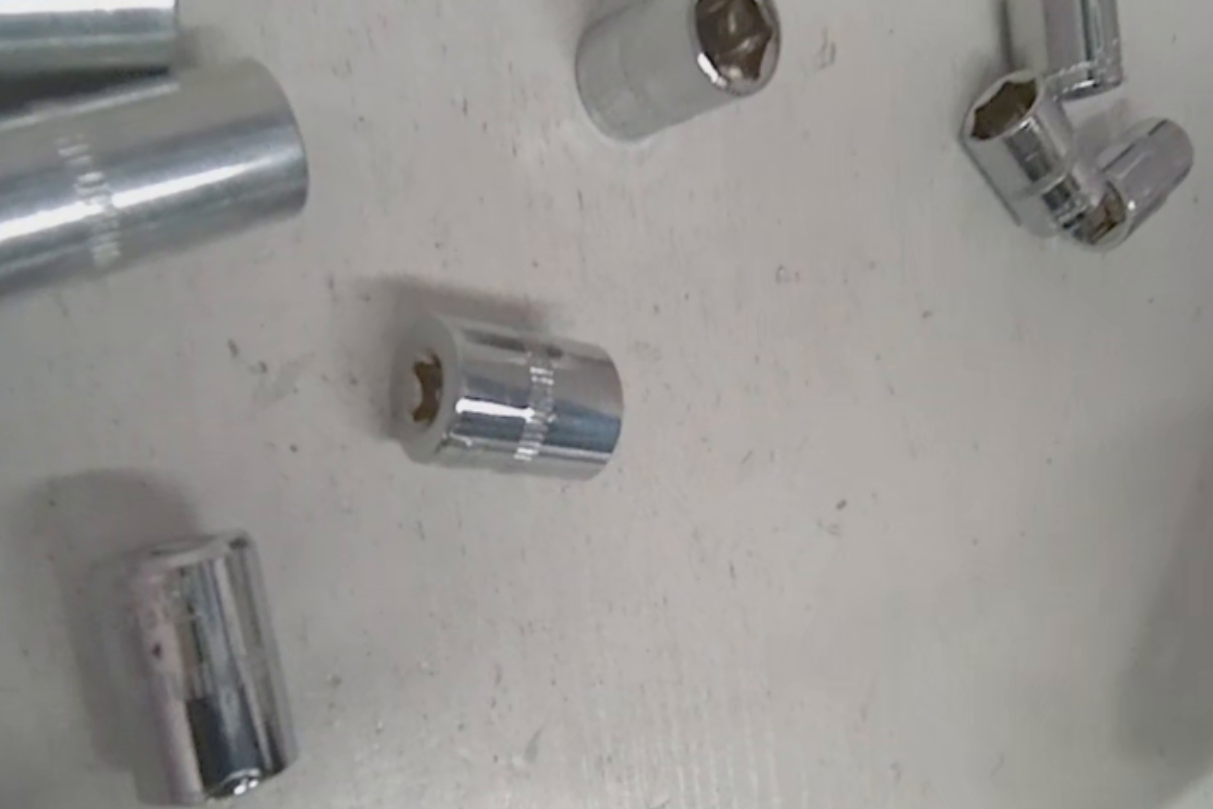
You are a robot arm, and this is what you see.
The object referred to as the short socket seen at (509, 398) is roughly 3.0 centimeters long.
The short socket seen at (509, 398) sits 14.2 centimeters from the camera.
